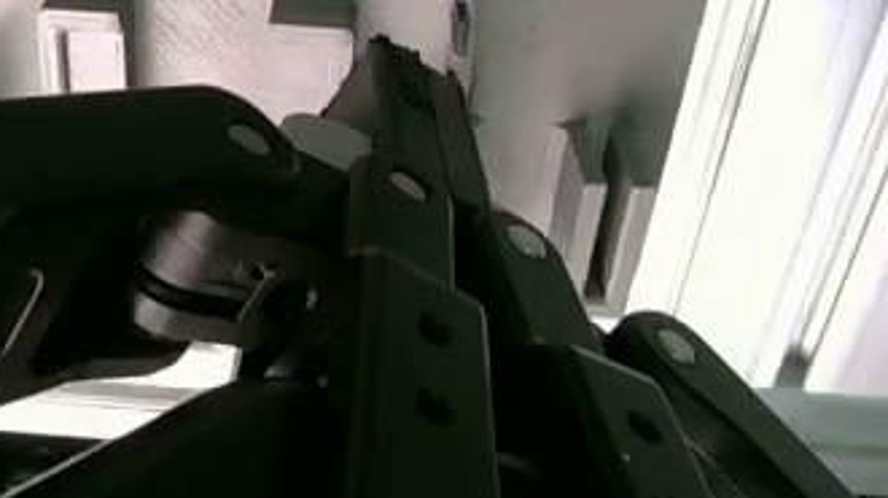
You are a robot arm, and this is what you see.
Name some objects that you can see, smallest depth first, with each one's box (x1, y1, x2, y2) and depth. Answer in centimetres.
gray plastic block: [549, 118, 608, 291]; 22.1 cm
gray plastic block: [592, 113, 667, 312]; 22.6 cm

